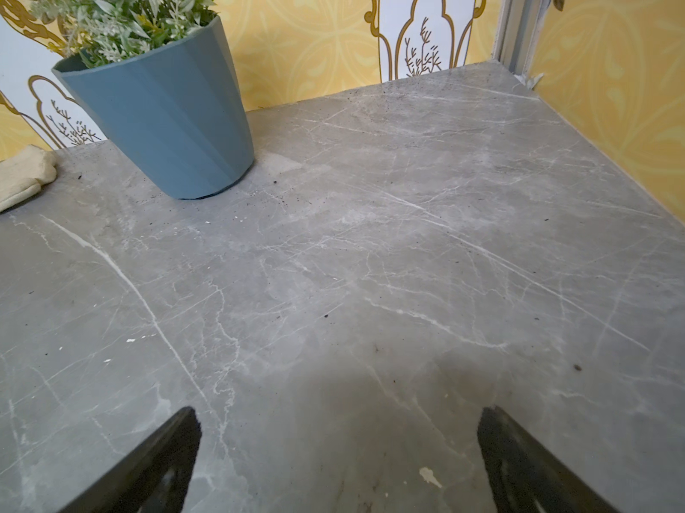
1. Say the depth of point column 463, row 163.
29.2 cm
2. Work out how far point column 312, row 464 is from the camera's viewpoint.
15.0 cm
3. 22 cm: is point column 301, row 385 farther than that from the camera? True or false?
False
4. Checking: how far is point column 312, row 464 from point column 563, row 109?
44.8 cm
